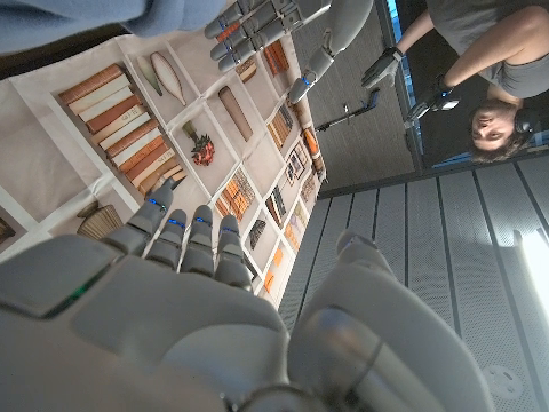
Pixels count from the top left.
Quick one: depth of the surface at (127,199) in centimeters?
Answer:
47.0 centimetres
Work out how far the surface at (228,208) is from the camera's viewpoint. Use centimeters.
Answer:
70.4 centimetres
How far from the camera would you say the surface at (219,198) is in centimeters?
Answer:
67.7 centimetres
